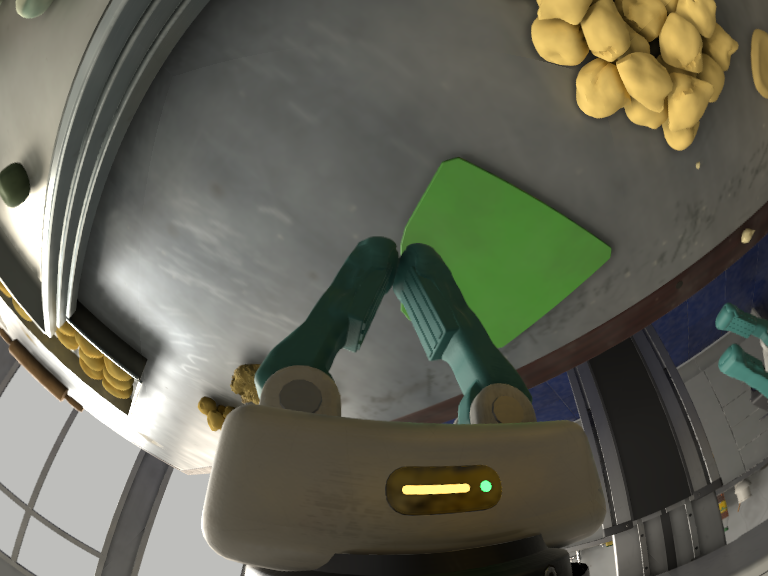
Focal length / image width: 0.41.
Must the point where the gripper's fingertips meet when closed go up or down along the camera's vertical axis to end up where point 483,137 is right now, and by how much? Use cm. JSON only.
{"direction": "up", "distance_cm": 6.4}

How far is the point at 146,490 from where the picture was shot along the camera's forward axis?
1465 millimetres

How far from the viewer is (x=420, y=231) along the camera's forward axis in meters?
0.172

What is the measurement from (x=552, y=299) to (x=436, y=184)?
114 mm

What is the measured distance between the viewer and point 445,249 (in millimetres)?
178

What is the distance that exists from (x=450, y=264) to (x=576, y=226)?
81mm

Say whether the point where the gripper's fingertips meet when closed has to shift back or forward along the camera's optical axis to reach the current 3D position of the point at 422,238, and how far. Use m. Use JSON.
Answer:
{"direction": "forward", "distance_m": 0.052}

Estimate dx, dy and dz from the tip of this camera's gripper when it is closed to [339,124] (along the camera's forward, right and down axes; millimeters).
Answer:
(18, -27, -71)

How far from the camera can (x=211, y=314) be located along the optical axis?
0.794 ft

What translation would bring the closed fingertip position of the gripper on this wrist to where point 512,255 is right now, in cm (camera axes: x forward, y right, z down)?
(5.2, 7.2, -0.9)

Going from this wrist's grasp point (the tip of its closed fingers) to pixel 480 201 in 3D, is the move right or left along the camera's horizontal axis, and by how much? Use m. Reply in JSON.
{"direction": "right", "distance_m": 0.047}

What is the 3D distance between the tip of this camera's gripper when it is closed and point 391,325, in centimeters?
11.0

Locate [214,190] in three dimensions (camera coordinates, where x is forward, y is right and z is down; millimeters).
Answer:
(168, -105, -61)

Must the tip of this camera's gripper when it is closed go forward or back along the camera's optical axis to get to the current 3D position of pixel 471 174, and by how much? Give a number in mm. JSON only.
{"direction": "forward", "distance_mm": 25}

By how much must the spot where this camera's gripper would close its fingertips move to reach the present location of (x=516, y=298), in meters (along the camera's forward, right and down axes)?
(0.072, 0.084, 0.017)

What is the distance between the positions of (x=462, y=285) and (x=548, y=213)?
0.228ft

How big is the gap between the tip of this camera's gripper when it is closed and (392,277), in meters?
0.011

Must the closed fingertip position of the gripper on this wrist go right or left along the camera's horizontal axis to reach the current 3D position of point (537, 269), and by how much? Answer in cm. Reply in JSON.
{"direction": "right", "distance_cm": 9.1}

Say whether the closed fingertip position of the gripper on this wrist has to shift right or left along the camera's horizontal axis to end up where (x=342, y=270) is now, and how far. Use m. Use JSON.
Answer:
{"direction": "left", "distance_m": 0.018}

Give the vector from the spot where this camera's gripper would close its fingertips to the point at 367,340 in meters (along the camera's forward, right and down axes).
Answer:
(0.116, -0.017, 0.051)
